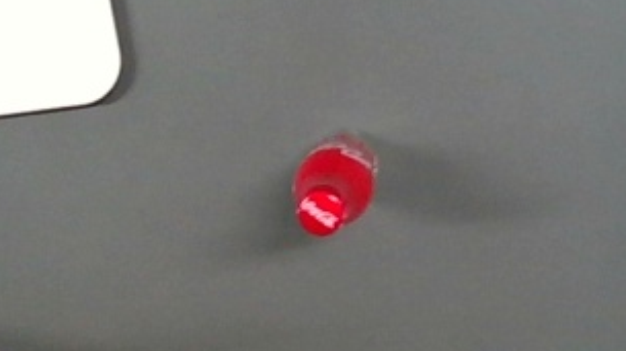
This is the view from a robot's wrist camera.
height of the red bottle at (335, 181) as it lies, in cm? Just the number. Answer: 15.8
